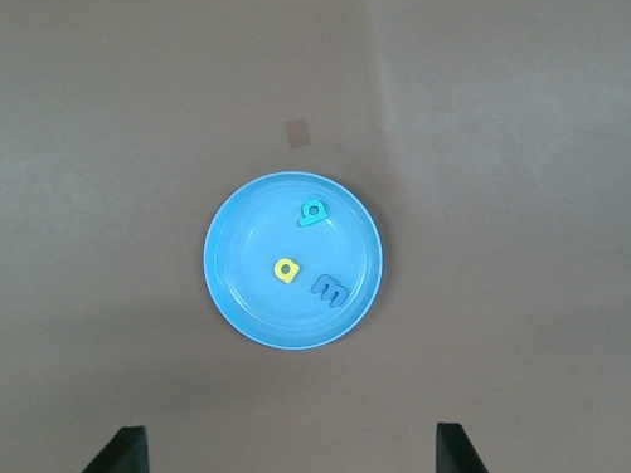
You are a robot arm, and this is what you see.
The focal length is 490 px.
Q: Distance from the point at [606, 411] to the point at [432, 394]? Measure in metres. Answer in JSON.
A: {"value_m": 0.206}
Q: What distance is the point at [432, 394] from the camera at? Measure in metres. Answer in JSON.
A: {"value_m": 0.564}
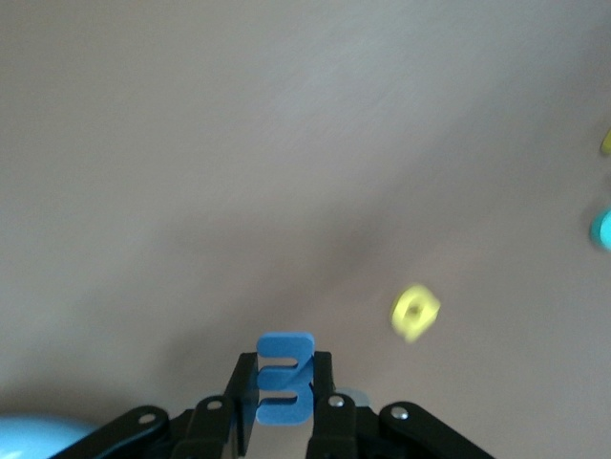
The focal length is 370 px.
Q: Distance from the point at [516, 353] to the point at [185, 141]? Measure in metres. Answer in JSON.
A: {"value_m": 0.251}
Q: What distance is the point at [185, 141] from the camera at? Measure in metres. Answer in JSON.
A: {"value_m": 0.209}
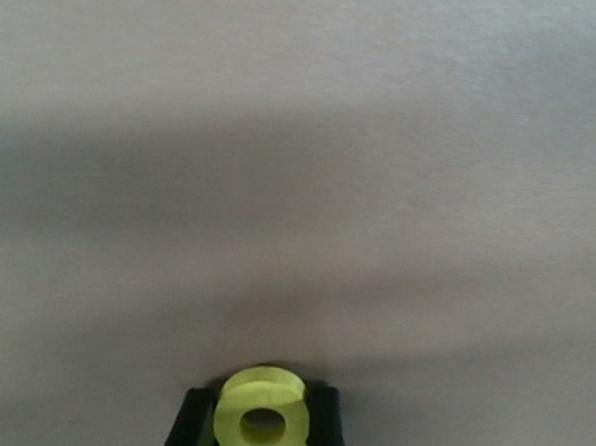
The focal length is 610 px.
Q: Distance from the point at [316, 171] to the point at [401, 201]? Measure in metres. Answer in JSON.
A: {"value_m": 0.022}
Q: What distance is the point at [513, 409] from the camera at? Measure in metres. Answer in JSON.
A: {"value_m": 0.165}
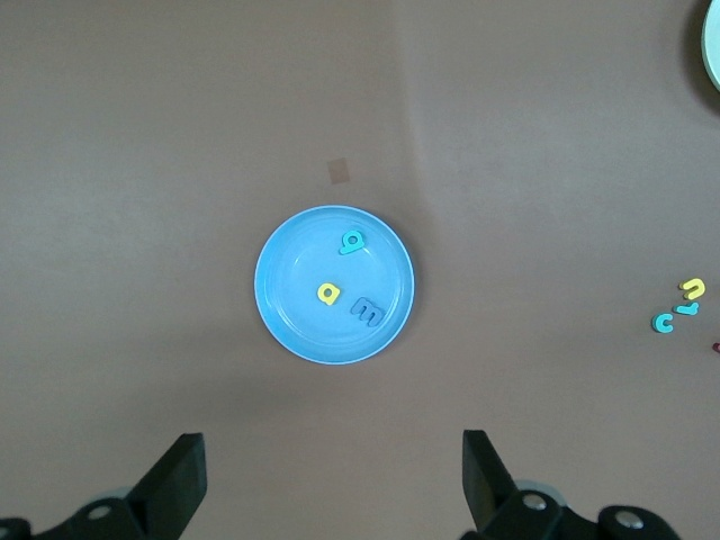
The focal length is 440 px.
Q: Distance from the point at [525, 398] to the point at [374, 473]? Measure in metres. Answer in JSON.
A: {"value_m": 0.225}
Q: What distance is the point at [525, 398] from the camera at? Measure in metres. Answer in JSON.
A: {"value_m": 0.570}
